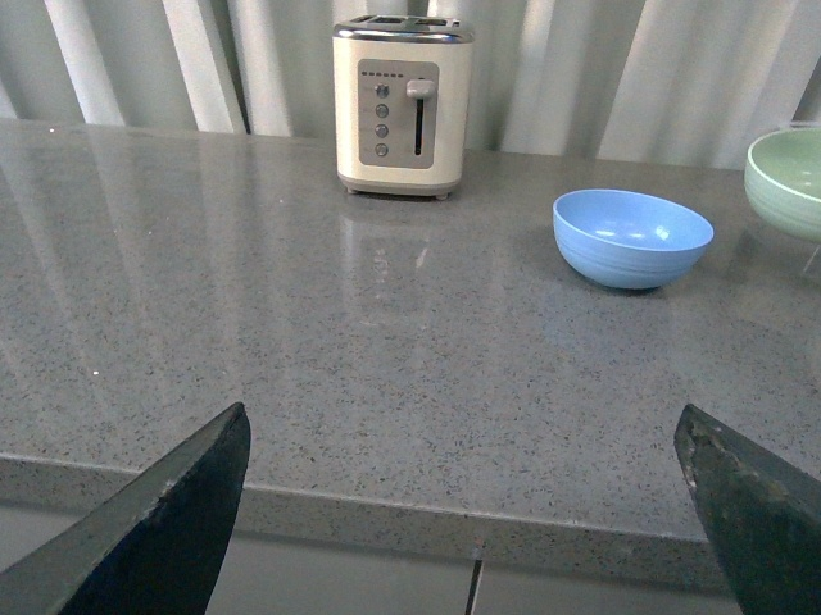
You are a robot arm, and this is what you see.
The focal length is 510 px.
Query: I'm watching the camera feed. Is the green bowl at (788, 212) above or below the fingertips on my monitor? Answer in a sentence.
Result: In the image, the green bowl at (788, 212) is above the fingertips.
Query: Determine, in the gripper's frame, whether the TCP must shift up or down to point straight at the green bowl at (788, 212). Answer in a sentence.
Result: It's down in the gripper's frame.
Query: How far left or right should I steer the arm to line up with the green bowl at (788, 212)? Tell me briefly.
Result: 30 centimetres right or so.
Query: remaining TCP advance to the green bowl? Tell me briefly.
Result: About 32 centimetres along the axis.
